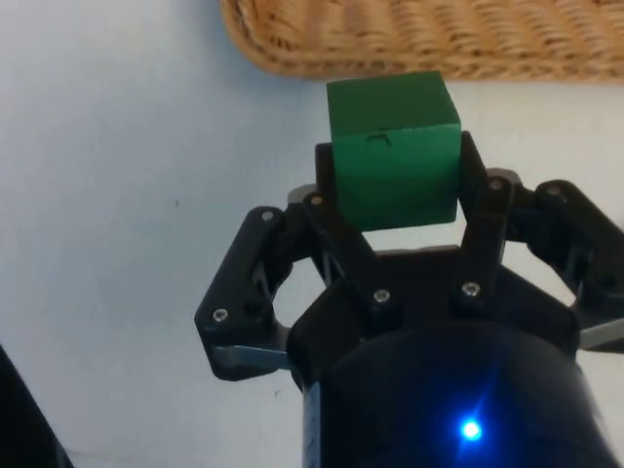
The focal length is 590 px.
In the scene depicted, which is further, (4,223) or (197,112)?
(4,223)

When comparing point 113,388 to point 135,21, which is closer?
point 135,21

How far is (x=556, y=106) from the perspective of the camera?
385 millimetres

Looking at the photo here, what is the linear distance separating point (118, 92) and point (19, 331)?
0.786 feet

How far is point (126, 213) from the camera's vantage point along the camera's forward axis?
1.386 ft

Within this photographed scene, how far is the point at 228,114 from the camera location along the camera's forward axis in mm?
379

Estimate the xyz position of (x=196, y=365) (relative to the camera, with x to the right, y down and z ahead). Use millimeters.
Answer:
(-104, 107, 525)

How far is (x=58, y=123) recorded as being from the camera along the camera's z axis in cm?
37.9

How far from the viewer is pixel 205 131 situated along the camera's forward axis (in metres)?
0.385

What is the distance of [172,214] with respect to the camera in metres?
0.425

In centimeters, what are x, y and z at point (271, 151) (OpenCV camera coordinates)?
(-2.8, -6.2, 39.7)

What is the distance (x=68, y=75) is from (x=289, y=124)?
0.445 feet

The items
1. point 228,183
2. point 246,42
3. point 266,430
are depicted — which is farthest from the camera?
point 266,430

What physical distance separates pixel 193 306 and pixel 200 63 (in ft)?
0.666

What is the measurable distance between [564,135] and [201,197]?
0.249 m

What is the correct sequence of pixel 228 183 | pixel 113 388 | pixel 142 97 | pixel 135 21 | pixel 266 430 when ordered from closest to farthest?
1. pixel 135 21
2. pixel 142 97
3. pixel 228 183
4. pixel 113 388
5. pixel 266 430

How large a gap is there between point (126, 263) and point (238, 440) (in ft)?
0.797

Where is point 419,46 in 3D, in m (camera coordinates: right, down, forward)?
(0.053, -0.099, 0.299)

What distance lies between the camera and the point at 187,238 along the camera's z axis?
438mm

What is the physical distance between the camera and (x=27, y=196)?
411 mm

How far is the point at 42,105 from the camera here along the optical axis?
0.371 m

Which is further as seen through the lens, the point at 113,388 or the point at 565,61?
the point at 113,388

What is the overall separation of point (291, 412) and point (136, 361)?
0.157 m
